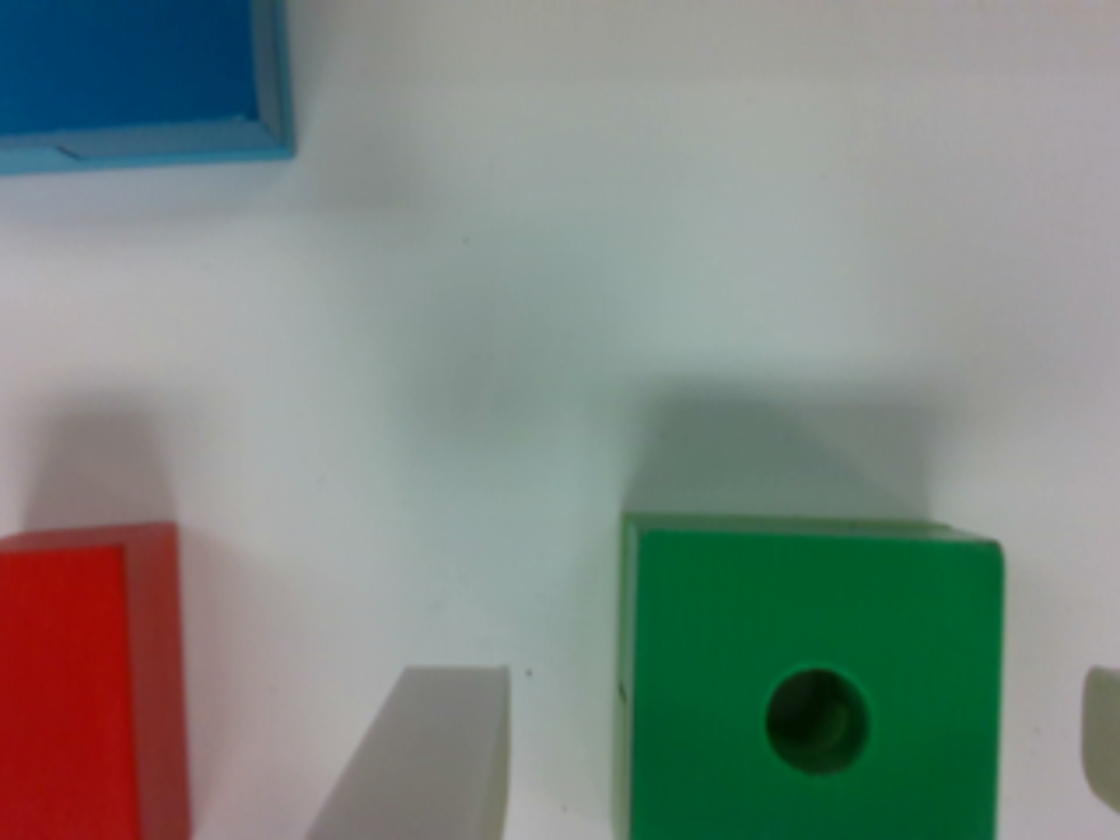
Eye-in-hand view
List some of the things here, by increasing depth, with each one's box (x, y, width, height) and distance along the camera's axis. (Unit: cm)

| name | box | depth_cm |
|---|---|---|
| red block | [0, 525, 189, 315] | 15.1 |
| blue block | [0, 0, 294, 175] | 15.2 |
| green block | [620, 514, 384, 326] | 15.5 |

